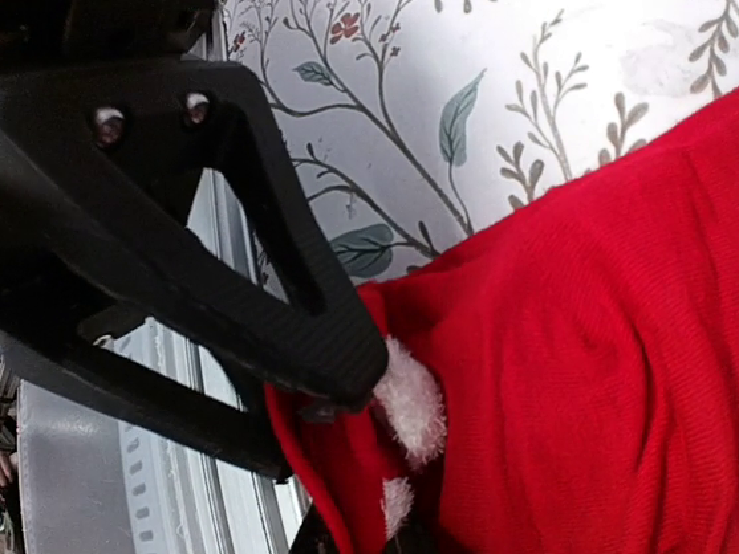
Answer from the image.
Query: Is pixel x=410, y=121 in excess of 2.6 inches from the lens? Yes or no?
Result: Yes
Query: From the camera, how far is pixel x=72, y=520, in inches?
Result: Roughly 9.6 inches.
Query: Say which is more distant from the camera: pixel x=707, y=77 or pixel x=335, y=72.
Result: Looks like pixel x=335, y=72.
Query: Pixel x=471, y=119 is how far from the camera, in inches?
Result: Somewhere near 4.3 inches.
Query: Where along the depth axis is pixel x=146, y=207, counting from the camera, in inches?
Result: I'd say 2.5 inches.
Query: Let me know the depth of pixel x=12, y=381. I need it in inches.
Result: It's roughly 20.1 inches from the lens.
